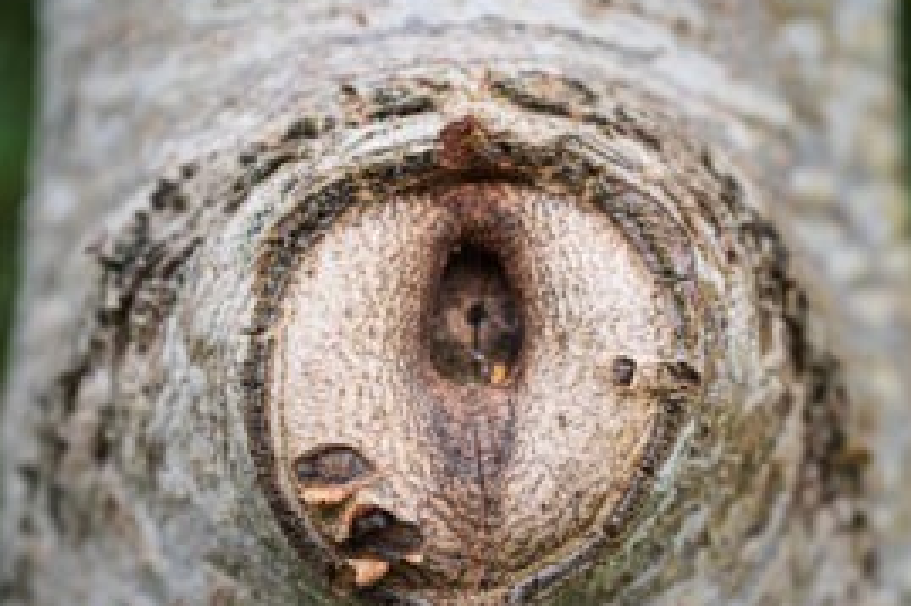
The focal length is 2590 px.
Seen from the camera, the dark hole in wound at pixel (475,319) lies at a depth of 51.6 centimetres.
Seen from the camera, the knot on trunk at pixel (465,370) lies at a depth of 51.2 centimetres.
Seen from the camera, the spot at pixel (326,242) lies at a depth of 49.4 centimetres.
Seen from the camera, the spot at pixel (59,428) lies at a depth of 59.8 centimetres.
